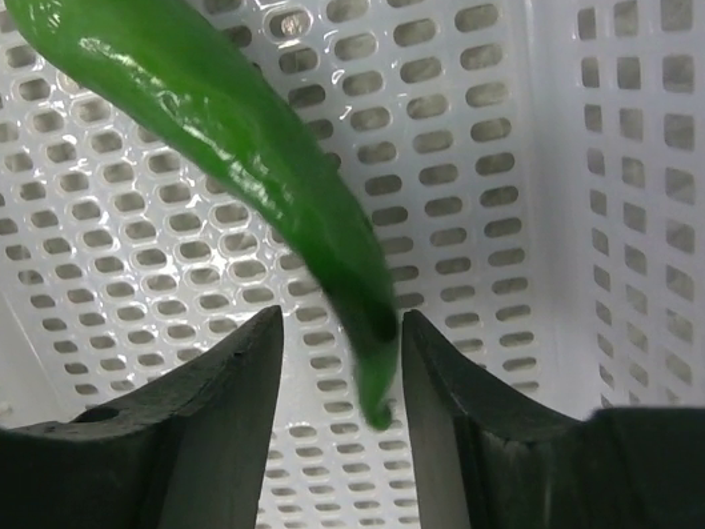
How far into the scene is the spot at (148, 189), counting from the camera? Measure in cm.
16.2 cm
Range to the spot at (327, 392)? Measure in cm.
18.4 cm
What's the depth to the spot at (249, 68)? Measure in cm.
12.2 cm
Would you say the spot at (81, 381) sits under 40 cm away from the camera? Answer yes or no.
Yes
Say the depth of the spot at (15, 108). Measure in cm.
15.6 cm
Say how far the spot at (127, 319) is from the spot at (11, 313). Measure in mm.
44 mm
